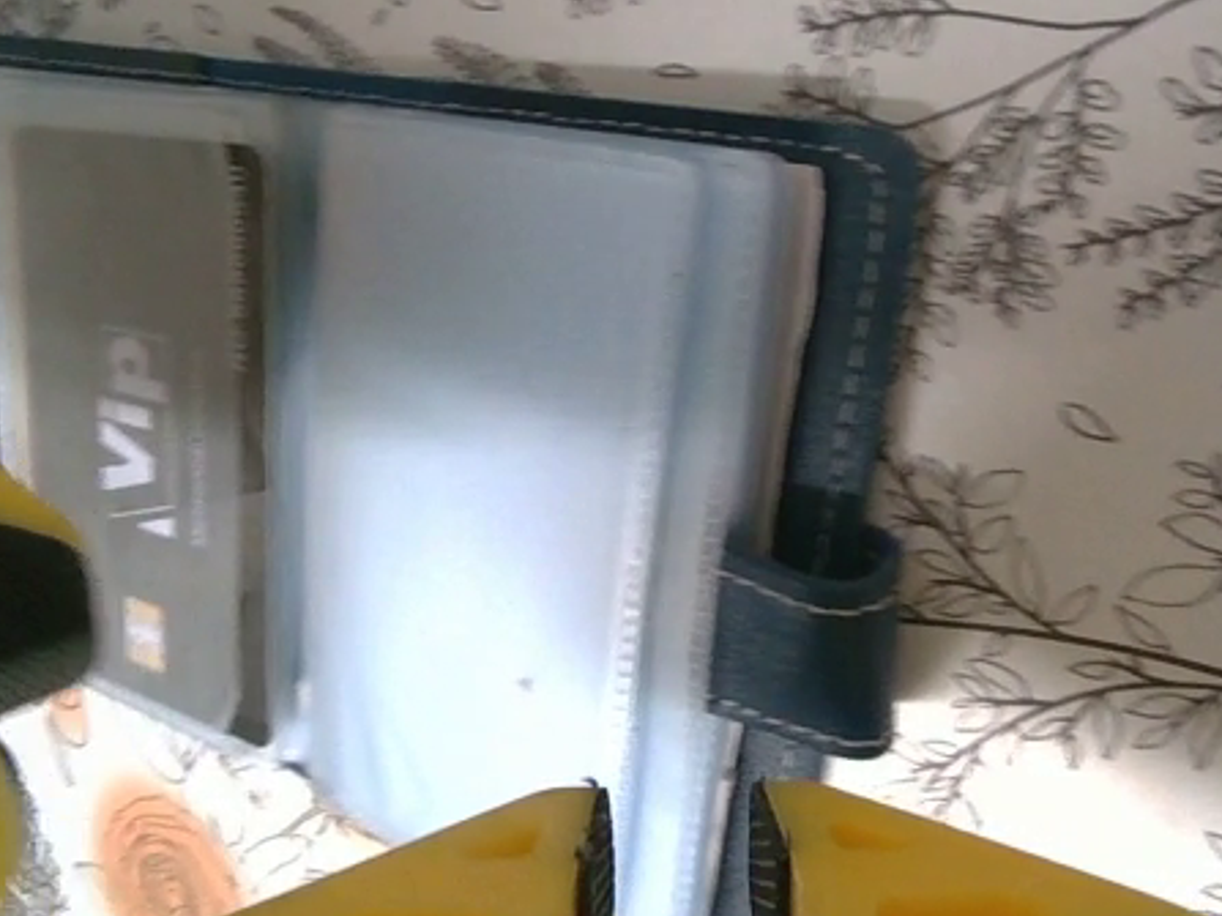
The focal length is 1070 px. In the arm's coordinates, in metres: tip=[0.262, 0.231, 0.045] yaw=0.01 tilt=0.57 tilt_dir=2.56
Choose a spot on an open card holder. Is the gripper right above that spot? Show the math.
Open card holder: at (498, 509)
Spot straight below the gripper: (778, 737)
Offset right in the image ≈ -0.036 m
Offset up in the image ≈ 0.021 m
Image right, in the arm's axes = (cos(yaw), sin(yaw)) = (cos(0.01), sin(0.01)) = (1.000, 0.010)
Image up, in the arm's axes = (-sin(yaw), cos(yaw)) = (-0.010, 1.000)
Move = offset right × image right + offset up × image up = -0.036 × (1.000, 0.010) + 0.021 × (-0.010, 1.000) = (-0.036, 0.021) m
Goal = tip + move = (0.262, 0.231) + (-0.036, 0.021) = (0.226, 0.252) m
Length of the move = √((-0.036)² + 0.021²) = 0.042 m
Lined up (within 0.02 m)? 0.042 ≥ 0.02, so no
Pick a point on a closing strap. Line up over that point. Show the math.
Closing strap: at (805, 632)
Spot straight below the gripper: (778, 737)
Offset right in the image ≈ 0.004 m
Offset up in the image ≈ 0.013 m
Image right, in the arm's axes = (cos(yaw), sin(yaw)) = (cos(0.01), sin(0.01)) = (1.000, 0.010)
Image up, in the arm's axes = (-sin(yaw), cos(yaw)) = (-0.010, 1.000)
Move = offset right × image right + offset up × image up = 0.004 × (1.000, 0.010) + 0.013 × (-0.010, 1.000) = (0.004, 0.013) m
Goal = tip + move = (0.262, 0.231) + (0.004, 0.013) = (0.266, 0.244) m
Length of the move = √(0.004² + 0.013²) = 0.014 m
Lined up before moving (within 0.02 m)? 0.014 < 0.02, so yes
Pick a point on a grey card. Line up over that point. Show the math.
Grey card: at (143, 482)
Spot straight below the gripper: (778, 737)
Offset right in the image ≈ -0.102 m
Offset up in the image ≈ 0.020 m
Image right, in the arm's axes = (cos(yaw), sin(yaw)) = (cos(0.01), sin(0.01)) = (1.000, 0.010)
Image up, in the arm's axes = (-sin(yaw), cos(yaw)) = (-0.010, 1.000)
Move = offset right × image right + offset up × image up = -0.102 × (1.000, 0.010) + 0.020 × (-0.010, 1.000) = (-0.102, 0.019) m
Goal = tip + move = (0.262, 0.231) + (-0.102, 0.019) = (0.160, 0.250) m
Length of the move = √((-0.102)² + 0.019²) = 0.104 m
Lined up before moving (within 0.02 m)? 0.104 ≥ 0.02, so no
